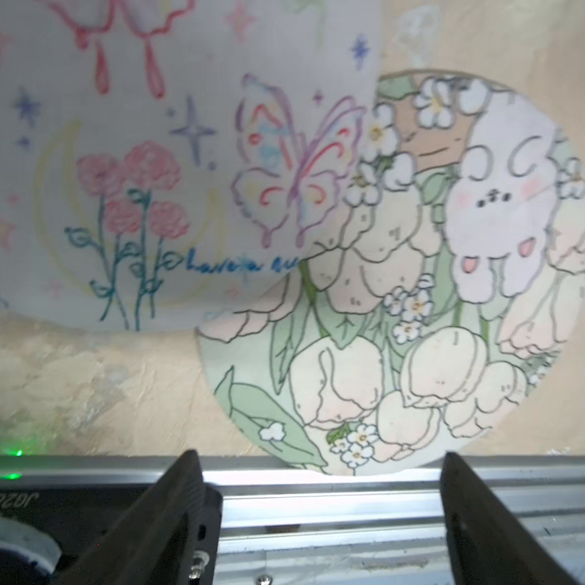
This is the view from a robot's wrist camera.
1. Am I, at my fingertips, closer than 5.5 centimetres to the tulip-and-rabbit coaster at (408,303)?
no
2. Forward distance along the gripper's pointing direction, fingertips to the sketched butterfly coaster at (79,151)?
1.8 inches
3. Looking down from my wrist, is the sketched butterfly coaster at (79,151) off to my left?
yes
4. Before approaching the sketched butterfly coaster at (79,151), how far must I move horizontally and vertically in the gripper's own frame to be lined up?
left by 3.1 inches / up by 3.0 inches
